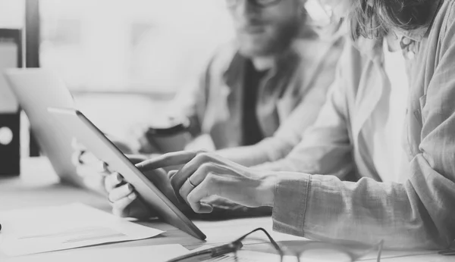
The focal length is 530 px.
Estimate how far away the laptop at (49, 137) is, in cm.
130.1
